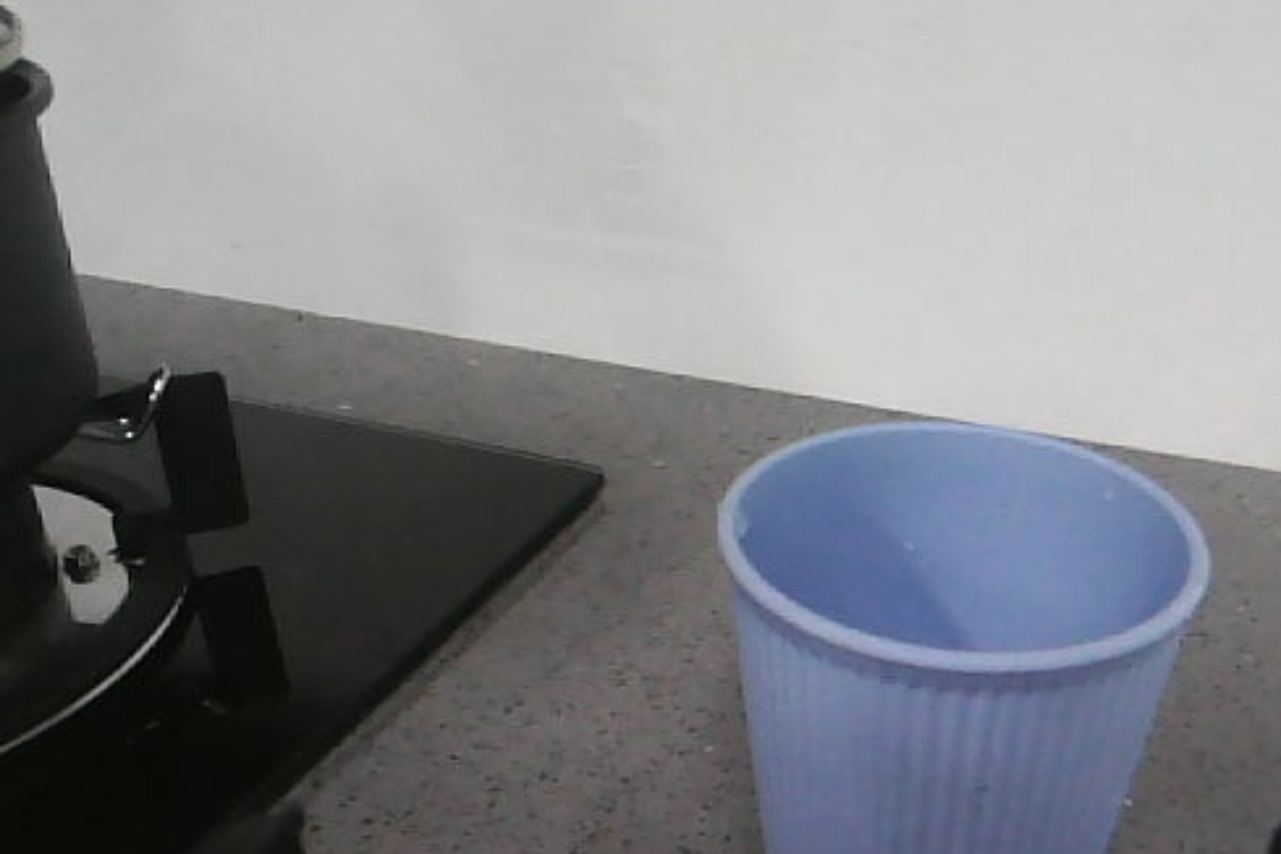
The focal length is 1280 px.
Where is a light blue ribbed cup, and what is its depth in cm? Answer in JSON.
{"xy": [962, 745], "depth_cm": 19.2}
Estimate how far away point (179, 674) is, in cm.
34.3
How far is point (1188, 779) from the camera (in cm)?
32.7
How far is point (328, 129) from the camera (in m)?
0.53
